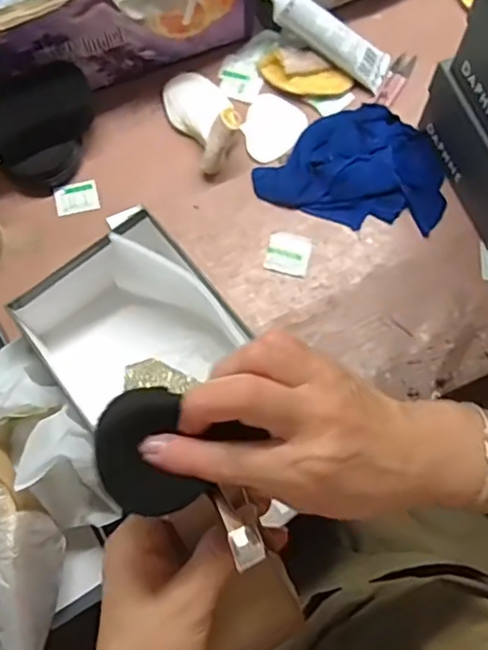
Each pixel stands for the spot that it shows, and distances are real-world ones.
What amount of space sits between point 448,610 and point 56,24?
0.595 meters

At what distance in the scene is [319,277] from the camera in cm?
62.1

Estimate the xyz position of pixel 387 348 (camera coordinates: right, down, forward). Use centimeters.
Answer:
(14.1, 2.3, 59.1)

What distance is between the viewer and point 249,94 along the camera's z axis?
68.4cm

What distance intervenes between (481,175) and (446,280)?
106 millimetres

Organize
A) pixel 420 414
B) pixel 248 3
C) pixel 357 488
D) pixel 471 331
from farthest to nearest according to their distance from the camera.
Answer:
pixel 248 3
pixel 471 331
pixel 420 414
pixel 357 488

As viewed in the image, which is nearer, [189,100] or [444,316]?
[444,316]

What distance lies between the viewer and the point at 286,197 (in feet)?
2.113

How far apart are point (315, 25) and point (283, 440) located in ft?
1.723

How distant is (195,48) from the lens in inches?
27.23

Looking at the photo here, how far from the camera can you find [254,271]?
0.622m

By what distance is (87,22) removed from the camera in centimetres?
59.7

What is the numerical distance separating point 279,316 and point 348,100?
0.264 m

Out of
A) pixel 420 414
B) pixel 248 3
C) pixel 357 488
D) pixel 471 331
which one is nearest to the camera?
pixel 357 488

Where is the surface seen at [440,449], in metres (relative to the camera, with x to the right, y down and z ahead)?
(0.101, 0.064, 0.308)

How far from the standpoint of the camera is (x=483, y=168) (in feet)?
1.894

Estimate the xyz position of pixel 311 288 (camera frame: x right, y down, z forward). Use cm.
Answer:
(7.0, -3.7, 61.8)

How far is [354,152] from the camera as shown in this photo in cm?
63.4

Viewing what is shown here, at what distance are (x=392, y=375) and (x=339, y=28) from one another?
0.377 m

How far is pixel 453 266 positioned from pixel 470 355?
0.095m

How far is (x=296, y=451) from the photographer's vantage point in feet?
0.881

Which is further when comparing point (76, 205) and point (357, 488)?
point (76, 205)

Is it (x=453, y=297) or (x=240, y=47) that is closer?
(x=453, y=297)
